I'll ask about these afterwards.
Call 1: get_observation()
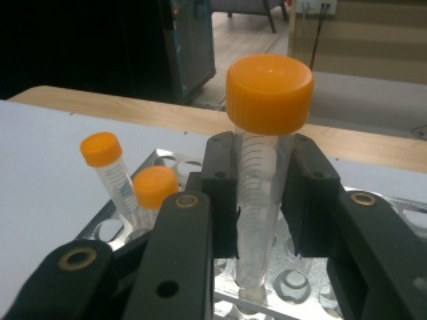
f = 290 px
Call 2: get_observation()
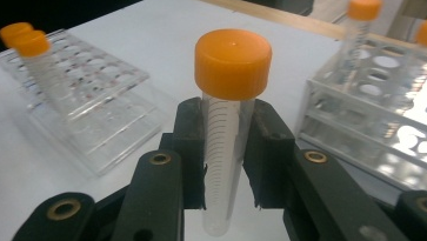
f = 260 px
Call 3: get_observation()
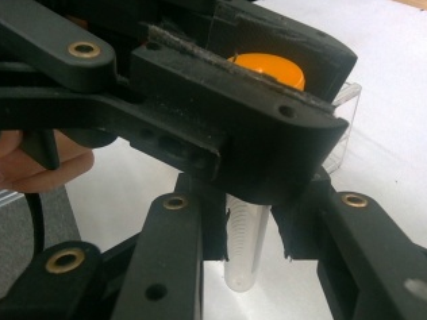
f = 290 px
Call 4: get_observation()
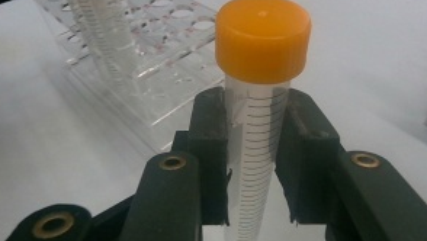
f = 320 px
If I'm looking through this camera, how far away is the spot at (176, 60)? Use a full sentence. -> From where the picture was taken, the spot at (176, 60) is about 184 millimeters away.
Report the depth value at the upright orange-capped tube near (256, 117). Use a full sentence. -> The camera depth at the upright orange-capped tube near (256, 117) is 71 millimeters.
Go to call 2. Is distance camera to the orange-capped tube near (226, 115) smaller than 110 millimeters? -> Yes.
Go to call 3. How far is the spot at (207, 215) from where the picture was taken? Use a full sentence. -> From where the picture was taken, the spot at (207, 215) is about 80 millimeters away.
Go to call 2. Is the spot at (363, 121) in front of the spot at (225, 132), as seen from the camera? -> No.
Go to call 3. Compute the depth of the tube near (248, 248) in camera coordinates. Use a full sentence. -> The tube near (248, 248) has a depth from the camera of 100 millimeters.
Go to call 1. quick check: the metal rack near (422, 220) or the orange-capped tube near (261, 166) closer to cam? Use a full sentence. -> Between the metal rack near (422, 220) and the orange-capped tube near (261, 166), the lens is nearest to the orange-capped tube.
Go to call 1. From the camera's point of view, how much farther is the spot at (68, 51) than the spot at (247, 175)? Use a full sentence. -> Measured from the camera, the spot at (68, 51) sits behind the spot at (247, 175) by 1187 millimeters.
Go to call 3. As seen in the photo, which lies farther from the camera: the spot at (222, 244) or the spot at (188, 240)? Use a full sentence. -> Seen from the camera, of the spot at (222, 244) and the spot at (188, 240) the further one is the spot at (222, 244).
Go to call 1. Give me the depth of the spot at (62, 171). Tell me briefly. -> The camera depth at the spot at (62, 171) is 360 millimeters.
